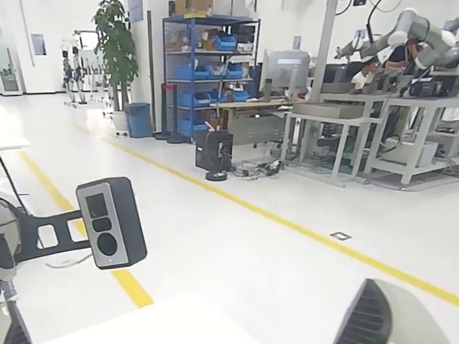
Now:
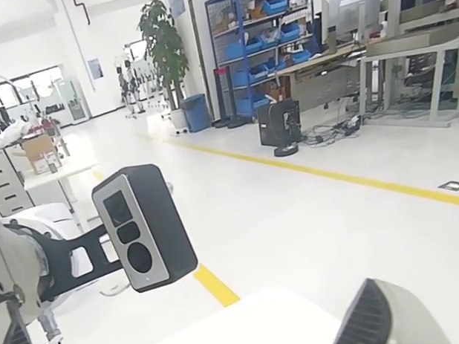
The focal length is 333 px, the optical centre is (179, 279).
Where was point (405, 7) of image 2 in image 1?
[326, 81]
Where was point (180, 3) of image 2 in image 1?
[139, 10]
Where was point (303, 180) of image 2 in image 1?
[226, 205]
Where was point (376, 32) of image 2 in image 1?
[302, 94]
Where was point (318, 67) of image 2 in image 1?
[254, 110]
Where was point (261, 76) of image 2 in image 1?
[203, 102]
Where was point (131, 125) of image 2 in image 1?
[69, 114]
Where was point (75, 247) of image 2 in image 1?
[44, 223]
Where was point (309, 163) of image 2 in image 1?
[233, 191]
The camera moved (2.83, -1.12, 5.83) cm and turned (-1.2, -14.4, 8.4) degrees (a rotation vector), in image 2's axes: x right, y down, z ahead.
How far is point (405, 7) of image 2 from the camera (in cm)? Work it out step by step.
In image 1: (326, 81)
Lens distortion: small
Corrected for the turn = (326, 81) rotated by (1.2, 14.4, -8.4) degrees = (405, 11)
Disparity in y = 11 - 7 = 4 px, too small to triangulate
Estimated depth: about 338.3 cm
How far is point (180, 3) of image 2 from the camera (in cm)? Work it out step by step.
In image 1: (139, 10)
Lens distortion: small
Corrected for the turn = (139, 10) rotated by (1.2, 14.4, -8.4) degrees = (183, 5)
Disparity in x = 183 - 180 = 3 px, too small to triangulate
Estimated depth: about 463.2 cm
